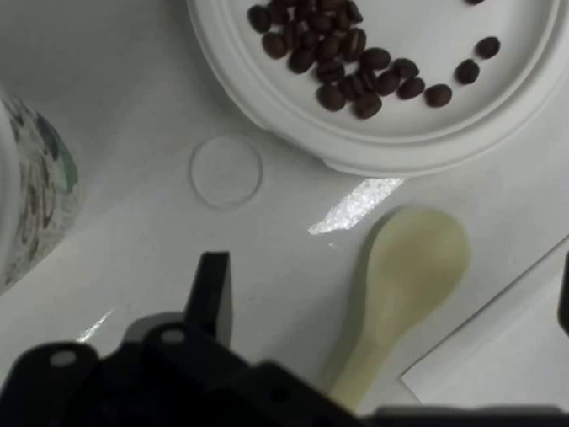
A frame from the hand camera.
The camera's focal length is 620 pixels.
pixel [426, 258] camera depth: 23.5 cm
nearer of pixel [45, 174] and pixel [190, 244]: pixel [45, 174]
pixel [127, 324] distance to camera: 23.4 cm
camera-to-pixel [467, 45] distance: 23.6 cm
